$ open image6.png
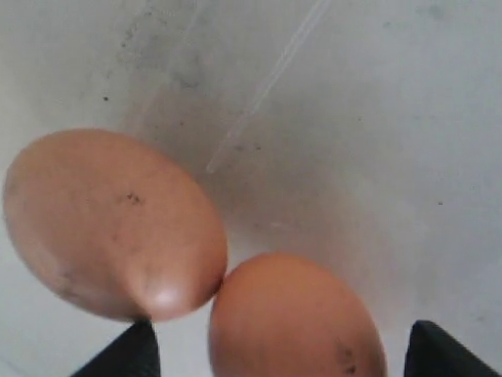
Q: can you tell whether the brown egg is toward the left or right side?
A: left
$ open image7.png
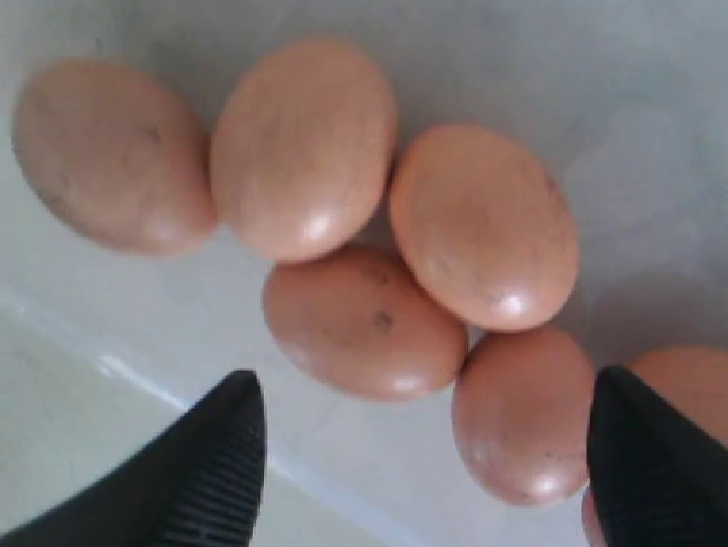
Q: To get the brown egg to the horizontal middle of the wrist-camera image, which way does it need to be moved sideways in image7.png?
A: left
